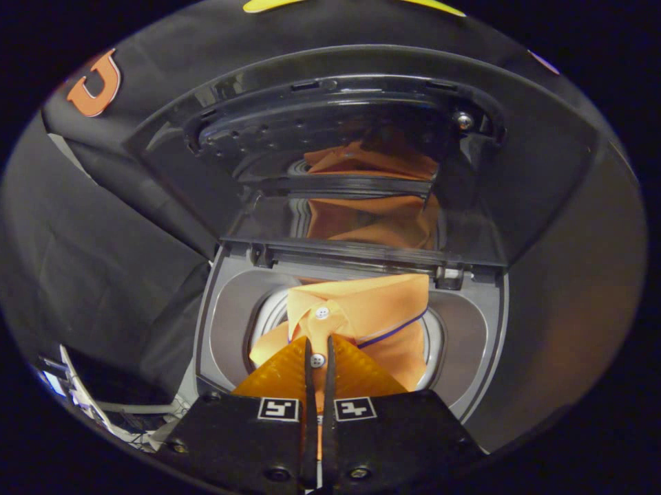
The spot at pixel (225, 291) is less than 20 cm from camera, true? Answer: No.
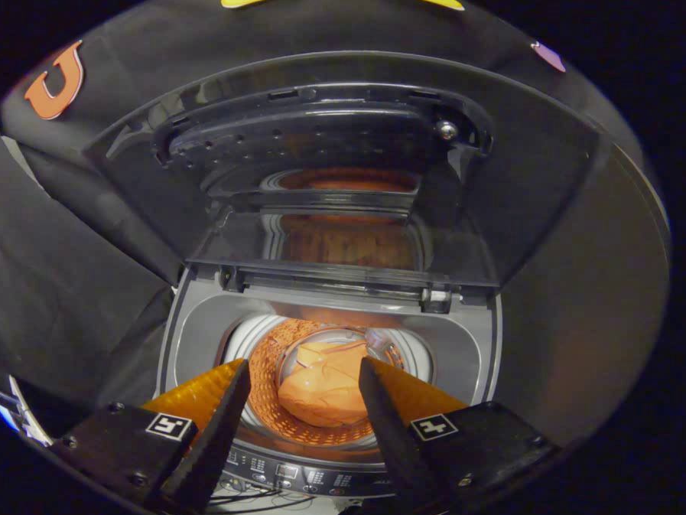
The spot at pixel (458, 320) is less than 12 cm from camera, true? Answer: No.
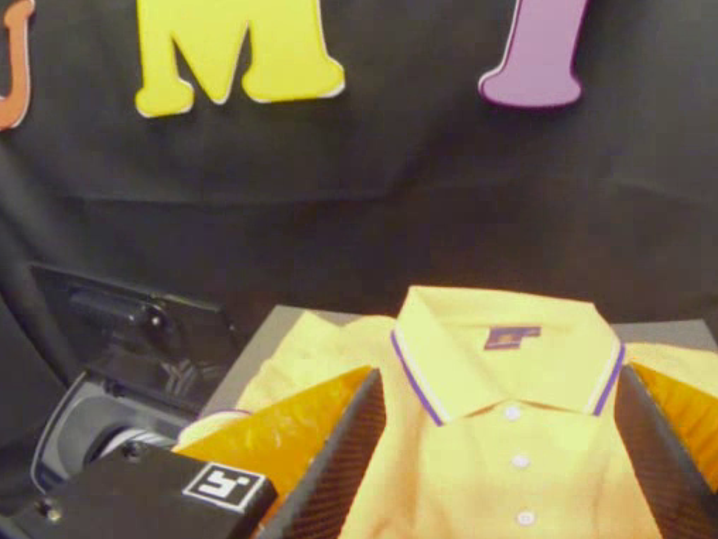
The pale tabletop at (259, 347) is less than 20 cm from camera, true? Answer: No.
